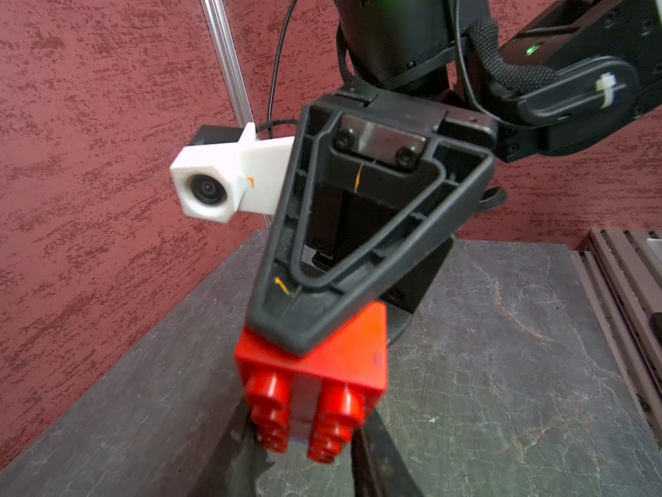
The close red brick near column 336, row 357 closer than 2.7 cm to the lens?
No.
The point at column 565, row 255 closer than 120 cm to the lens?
Yes.
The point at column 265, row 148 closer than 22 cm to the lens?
Yes.
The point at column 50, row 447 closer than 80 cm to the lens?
Yes.
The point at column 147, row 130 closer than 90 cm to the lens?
Yes.
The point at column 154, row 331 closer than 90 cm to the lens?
Yes.
